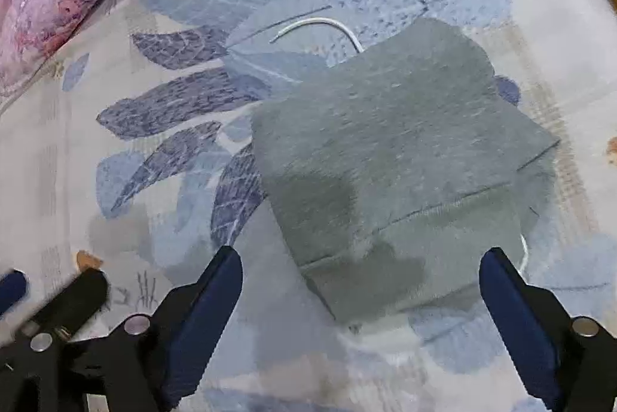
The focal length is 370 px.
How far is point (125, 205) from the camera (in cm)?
39.3
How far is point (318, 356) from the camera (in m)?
0.334
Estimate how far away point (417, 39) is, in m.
0.296
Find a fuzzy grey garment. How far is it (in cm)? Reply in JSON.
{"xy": [396, 167], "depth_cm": 29.4}
